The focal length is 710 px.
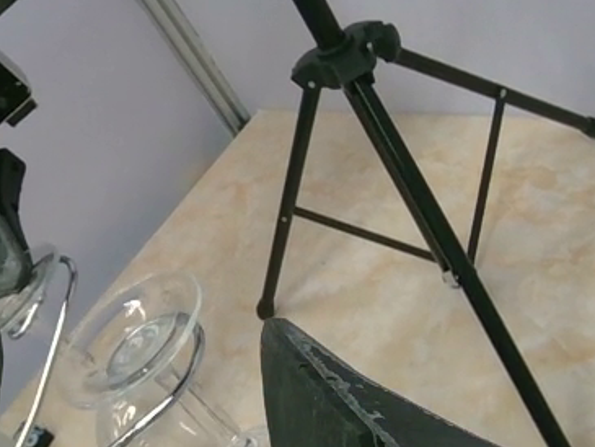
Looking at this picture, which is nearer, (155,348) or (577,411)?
(155,348)

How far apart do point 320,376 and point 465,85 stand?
0.52 meters

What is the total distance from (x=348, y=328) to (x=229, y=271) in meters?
0.19

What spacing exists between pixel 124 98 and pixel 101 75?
1.89 inches

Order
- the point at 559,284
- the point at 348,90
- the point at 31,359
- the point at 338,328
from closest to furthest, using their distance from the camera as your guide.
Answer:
the point at 348,90 < the point at 559,284 < the point at 338,328 < the point at 31,359

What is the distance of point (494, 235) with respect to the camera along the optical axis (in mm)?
697

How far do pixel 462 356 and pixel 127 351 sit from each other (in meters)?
0.41

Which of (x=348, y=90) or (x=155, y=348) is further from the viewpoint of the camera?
(x=348, y=90)

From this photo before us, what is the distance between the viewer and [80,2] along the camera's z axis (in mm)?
902

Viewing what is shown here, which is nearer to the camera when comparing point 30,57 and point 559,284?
point 559,284

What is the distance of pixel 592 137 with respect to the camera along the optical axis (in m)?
0.73

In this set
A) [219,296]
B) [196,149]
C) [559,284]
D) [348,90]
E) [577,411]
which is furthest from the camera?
[196,149]

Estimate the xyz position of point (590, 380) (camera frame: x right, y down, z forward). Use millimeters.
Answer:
(205, 114, 559)

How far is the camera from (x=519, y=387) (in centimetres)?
50.0

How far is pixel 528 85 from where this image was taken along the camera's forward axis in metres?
0.76

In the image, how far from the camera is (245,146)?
1018 mm

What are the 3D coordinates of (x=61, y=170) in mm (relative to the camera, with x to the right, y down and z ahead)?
(-319, -72, 915)

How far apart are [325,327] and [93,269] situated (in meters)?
0.41

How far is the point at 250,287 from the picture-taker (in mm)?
797

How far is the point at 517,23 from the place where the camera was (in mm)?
713

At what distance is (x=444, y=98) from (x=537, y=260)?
256 millimetres

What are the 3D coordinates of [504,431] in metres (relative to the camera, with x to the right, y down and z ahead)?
(0.147, 0.153, 0.558)

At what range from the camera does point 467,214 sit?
0.73m
